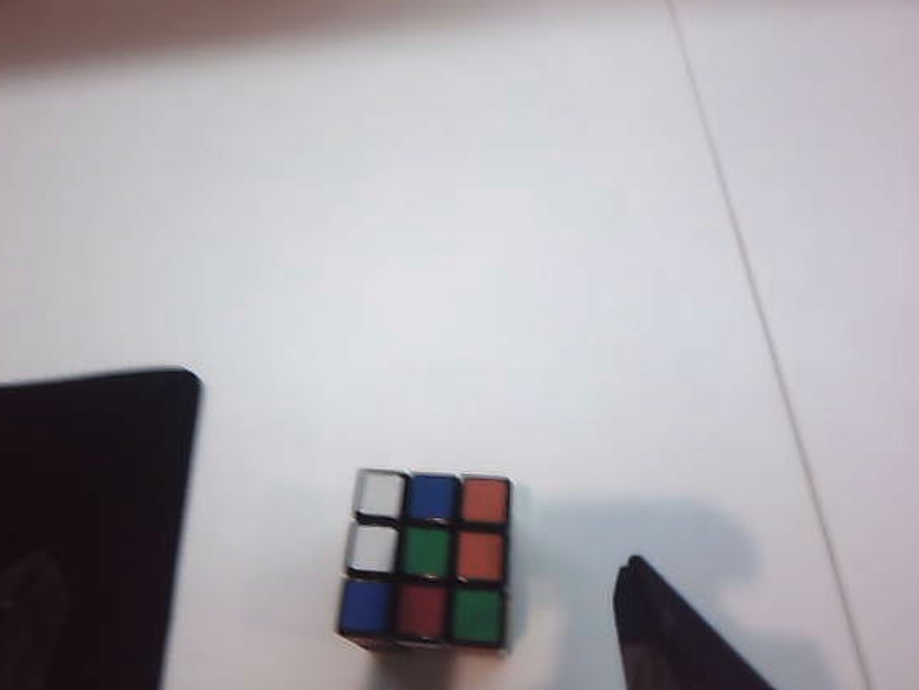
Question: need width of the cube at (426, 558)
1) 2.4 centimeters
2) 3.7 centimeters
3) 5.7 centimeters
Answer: 3) 5.7 centimeters

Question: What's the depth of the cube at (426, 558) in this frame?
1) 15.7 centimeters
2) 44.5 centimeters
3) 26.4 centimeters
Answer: 3) 26.4 centimeters

